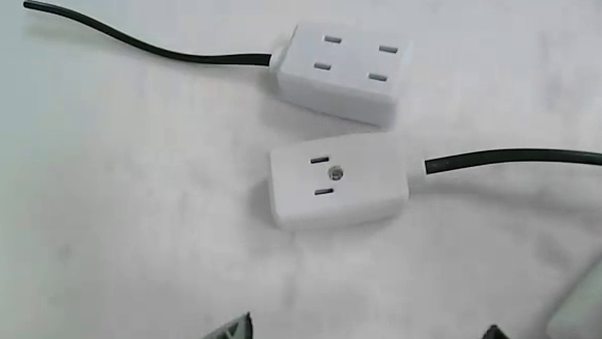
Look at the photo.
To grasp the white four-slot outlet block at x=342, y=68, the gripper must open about 1.2 inches.
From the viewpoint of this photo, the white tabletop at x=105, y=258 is 7.0 inches away.
